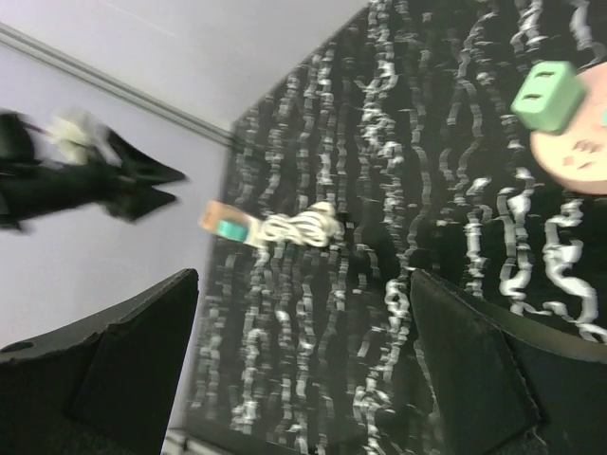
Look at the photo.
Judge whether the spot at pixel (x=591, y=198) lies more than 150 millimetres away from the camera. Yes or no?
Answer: Yes
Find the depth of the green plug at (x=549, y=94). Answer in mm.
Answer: 270 millimetres
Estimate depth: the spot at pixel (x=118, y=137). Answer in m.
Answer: 0.485 metres
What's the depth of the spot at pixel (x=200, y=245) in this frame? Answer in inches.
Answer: 36.1 inches
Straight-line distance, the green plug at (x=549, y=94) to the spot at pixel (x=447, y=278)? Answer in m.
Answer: 0.184 metres
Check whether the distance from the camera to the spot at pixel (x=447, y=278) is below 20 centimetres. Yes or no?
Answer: No
